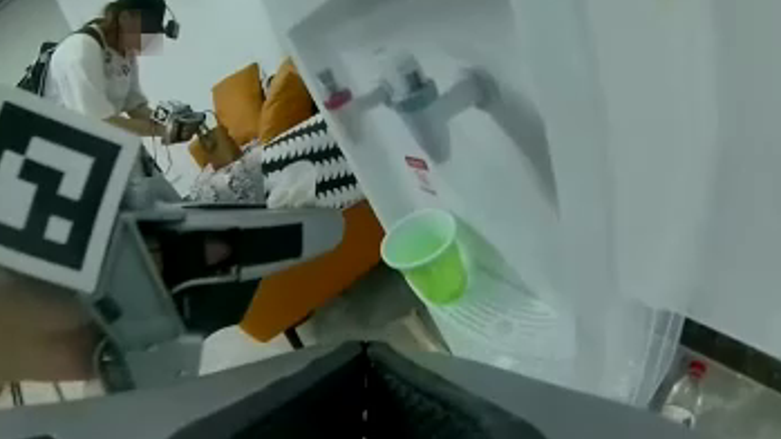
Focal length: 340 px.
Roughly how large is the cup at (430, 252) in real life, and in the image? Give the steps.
True size: about 9.6 cm
Edge pixels: (401, 220), (466, 291)
Apparent size = sqrt((466 - 401)^2 + (291 - 220)^2) = 96 px
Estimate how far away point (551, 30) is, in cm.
11.0
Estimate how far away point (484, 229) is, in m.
0.284
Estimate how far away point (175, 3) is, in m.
2.284
